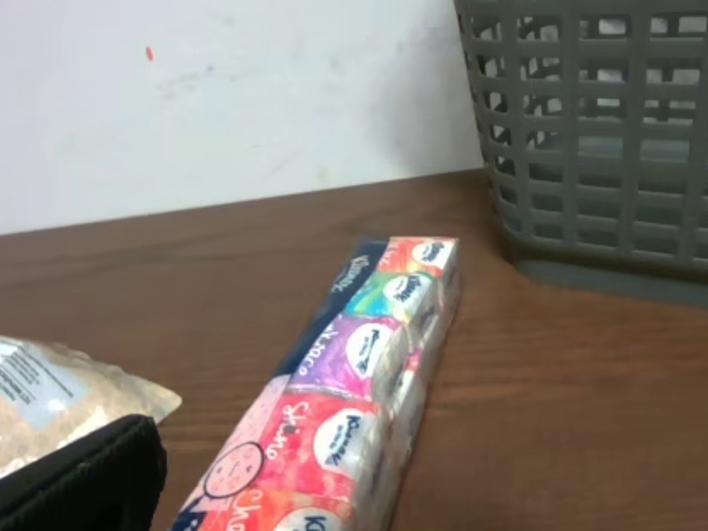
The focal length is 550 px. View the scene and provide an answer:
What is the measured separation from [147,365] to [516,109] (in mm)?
307

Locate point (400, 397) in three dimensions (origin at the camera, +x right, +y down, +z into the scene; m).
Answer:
(0.025, 0.069, 0.289)

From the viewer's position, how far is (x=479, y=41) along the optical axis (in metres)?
0.315

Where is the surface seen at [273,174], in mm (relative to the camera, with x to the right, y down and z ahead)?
(-87, -101, 627)

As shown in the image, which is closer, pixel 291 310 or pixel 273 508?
pixel 273 508

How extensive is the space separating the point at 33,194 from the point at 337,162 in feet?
1.096

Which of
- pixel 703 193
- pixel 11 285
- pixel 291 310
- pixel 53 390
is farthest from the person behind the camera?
pixel 11 285

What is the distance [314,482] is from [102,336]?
0.951 ft

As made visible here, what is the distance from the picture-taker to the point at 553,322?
1.215 feet

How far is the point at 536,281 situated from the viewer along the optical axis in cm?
41.4

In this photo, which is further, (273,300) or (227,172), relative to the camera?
(227,172)

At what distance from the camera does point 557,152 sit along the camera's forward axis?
1.088 ft

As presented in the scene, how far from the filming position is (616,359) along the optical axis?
0.329 metres

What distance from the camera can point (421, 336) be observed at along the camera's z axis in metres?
0.324

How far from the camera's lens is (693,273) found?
0.340 meters

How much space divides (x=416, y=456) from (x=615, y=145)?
21.6cm

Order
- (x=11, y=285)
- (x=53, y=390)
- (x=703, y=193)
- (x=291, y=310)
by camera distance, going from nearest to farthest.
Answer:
(x=703, y=193), (x=53, y=390), (x=291, y=310), (x=11, y=285)

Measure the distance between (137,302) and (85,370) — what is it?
131 millimetres

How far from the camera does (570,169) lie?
333 millimetres

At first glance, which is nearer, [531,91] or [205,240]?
[531,91]

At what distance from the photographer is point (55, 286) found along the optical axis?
53.9 centimetres

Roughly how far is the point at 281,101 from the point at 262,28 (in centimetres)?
7.2

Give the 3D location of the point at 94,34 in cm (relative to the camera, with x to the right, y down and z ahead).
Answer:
(-24.6, -22.2, 55.6)
